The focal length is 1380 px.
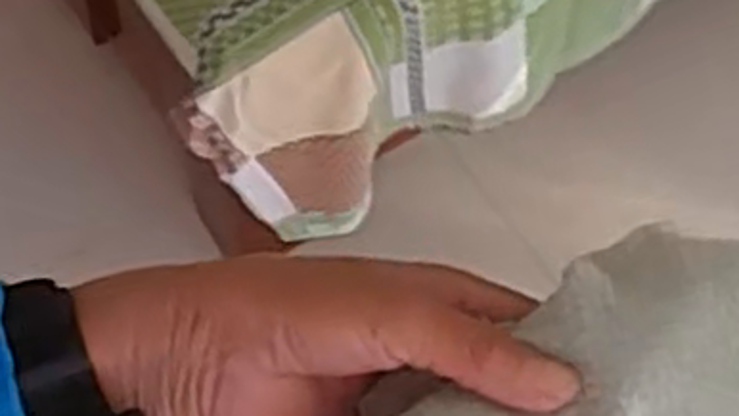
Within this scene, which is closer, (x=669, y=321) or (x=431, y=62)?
(x=669, y=321)

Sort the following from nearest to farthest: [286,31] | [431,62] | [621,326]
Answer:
1. [621,326]
2. [286,31]
3. [431,62]

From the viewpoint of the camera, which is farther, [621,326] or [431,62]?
[431,62]

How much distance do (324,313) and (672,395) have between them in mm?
108

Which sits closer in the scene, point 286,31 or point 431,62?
point 286,31

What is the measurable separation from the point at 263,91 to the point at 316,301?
775mm

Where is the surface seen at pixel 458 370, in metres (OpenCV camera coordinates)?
(0.027, 0.049, 0.417)

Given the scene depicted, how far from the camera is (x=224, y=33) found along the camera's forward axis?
116.7 centimetres

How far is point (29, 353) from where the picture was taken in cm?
41.4

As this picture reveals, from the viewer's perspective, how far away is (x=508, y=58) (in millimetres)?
1334

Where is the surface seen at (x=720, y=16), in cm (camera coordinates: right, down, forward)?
(52.9, -28.7, 213.6)

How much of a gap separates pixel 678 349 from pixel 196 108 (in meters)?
0.791

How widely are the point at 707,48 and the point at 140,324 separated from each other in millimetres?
1822

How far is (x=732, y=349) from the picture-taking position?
1.399ft

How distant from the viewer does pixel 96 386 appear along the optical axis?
424 mm

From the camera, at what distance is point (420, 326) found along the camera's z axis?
419 millimetres

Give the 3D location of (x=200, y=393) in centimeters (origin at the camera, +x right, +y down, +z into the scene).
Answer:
(-5.3, 5.8, 42.7)

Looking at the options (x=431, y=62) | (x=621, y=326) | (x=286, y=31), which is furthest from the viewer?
(x=431, y=62)

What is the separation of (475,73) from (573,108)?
0.847 meters

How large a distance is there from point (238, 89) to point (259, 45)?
42 millimetres

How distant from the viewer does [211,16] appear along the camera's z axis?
1177 mm

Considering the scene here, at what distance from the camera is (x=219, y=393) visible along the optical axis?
0.428 metres

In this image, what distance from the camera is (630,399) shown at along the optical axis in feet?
1.342
